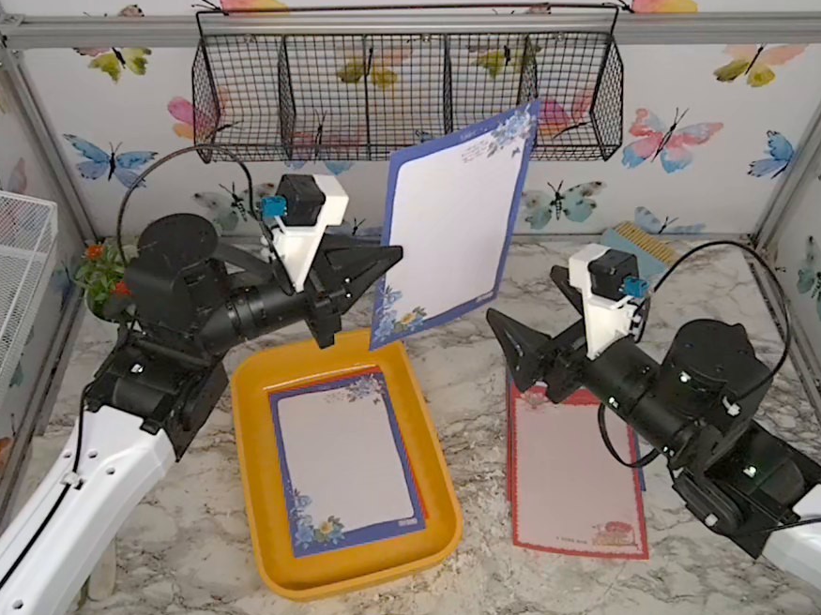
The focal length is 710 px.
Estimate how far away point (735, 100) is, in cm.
105.2
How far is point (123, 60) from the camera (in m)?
1.010
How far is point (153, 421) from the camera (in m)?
0.499
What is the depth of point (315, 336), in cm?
60.2
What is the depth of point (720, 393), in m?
0.503
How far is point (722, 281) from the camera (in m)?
1.181
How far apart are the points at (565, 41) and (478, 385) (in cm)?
49.4
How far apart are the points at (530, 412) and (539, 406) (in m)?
0.017
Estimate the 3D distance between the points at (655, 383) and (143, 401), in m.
0.392
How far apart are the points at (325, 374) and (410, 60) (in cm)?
46.1
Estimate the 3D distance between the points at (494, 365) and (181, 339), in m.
0.627
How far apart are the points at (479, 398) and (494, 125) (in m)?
0.515
